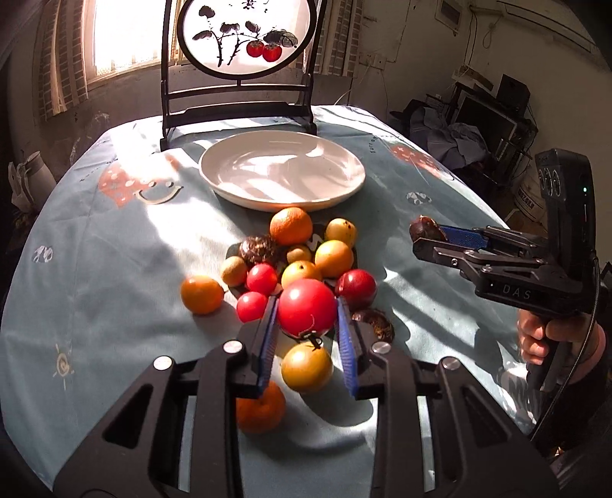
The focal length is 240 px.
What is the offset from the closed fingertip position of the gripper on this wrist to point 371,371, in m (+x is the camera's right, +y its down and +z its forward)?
(0.021, 0.007, -0.064)

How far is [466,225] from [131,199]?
54.5 centimetres

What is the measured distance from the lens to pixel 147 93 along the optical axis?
0.725m

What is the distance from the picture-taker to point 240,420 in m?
0.115

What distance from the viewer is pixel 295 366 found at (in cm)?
14.7

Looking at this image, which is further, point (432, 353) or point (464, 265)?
point (432, 353)

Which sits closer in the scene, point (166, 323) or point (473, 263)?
point (473, 263)

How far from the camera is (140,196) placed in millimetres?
281

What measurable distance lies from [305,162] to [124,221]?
312mm

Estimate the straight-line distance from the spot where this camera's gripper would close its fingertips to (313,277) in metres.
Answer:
0.072

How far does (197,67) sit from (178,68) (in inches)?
24.51

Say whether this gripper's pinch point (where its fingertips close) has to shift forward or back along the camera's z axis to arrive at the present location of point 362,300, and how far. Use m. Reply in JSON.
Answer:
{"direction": "forward", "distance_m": 0.072}

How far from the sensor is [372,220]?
0.319 meters

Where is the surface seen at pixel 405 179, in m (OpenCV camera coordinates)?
(0.186, -0.118, 0.402)

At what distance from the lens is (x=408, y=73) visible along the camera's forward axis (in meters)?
1.092

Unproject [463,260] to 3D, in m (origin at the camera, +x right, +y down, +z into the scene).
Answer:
(0.114, 0.012, 0.143)

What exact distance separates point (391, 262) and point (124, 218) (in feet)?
1.157

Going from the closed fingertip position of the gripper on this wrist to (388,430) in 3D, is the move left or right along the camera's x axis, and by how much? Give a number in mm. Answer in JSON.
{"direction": "right", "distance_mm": 19}

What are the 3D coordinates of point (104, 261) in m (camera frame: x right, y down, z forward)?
(-0.235, 0.021, 0.199)

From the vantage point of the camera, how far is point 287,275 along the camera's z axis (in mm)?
204

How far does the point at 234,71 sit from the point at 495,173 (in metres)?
1.162

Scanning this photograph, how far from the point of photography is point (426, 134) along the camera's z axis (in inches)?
39.73

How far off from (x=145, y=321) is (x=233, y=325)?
88 mm

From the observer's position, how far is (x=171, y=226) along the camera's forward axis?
255mm

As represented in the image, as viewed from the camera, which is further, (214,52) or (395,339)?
(214,52)

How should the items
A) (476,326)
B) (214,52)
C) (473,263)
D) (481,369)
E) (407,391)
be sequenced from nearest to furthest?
(407,391) → (473,263) → (481,369) → (476,326) → (214,52)

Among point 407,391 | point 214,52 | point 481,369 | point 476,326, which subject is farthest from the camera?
point 214,52
